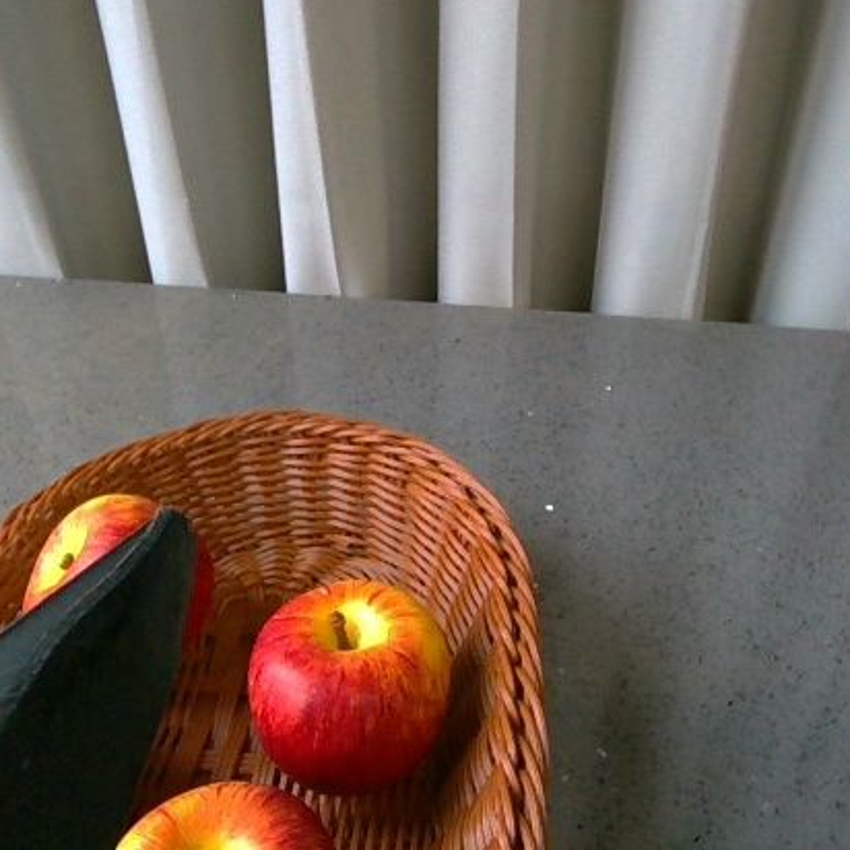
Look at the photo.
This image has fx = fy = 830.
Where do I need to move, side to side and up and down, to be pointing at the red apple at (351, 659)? left by 4.0 centimetres and down by 15.7 centimetres
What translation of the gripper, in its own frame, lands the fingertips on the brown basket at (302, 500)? left by 8.3 centimetres, down by 20.7 centimetres and forward by 26.0 centimetres
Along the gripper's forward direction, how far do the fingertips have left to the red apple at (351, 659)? about 11.4 centimetres
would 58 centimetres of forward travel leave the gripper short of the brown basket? no
